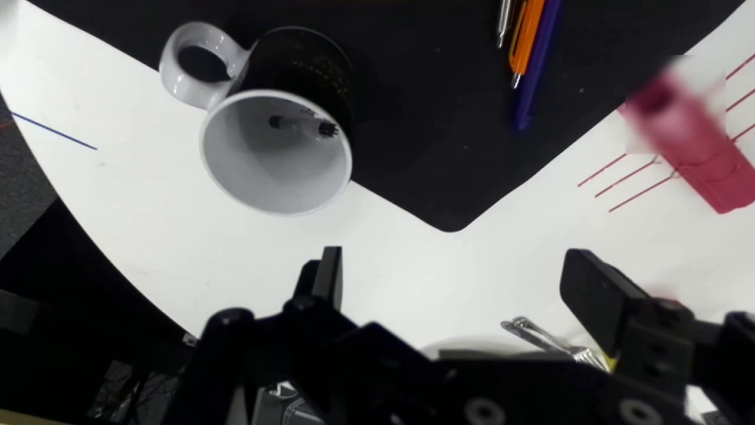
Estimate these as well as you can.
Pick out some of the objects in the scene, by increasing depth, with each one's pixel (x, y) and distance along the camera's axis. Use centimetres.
orange pen: [525, 31], 27.2 cm
blue pen: [526, 91], 30.0 cm
black and white mug: [274, 136], 30.9 cm
metal fork: [586, 355], 57.2 cm

